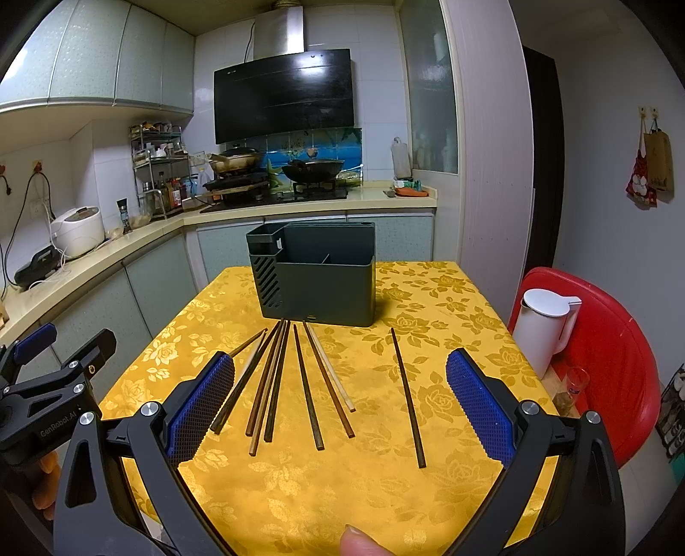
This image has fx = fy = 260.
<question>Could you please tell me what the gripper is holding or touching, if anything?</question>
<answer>Nothing; its jaws are open.</answer>
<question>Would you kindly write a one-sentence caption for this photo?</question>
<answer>An open gripper faces loose chopsticks and a dark green holder on a yellow floral tablecloth in a kitchen.</answer>
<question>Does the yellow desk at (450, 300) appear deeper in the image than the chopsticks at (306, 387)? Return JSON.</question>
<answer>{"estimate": true}</answer>
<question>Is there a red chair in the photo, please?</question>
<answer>Yes, on the right.</answer>
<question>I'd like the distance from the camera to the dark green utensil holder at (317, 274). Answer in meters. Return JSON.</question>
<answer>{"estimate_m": 0.419}</answer>
